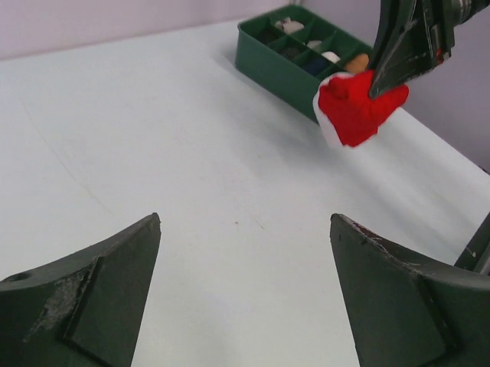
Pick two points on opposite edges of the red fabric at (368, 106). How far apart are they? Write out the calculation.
True span ≈ 7.5 cm
Endpoints: (348, 77), (381, 124)
Apparent span = √((381 − 348)² + (124 − 77)²) = 57 px
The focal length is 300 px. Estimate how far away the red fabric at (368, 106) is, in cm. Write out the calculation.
Depth = focal length × true span / apparent span = 300 × 7.5 / 57 = 39.5 cm
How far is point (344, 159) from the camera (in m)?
0.54
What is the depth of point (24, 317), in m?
0.06
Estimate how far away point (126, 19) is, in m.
0.58
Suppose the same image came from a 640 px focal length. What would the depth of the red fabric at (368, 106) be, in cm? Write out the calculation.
Depth = focal length × true span / apparent span = 640 × 7.5 / 57 = 84.2 cm
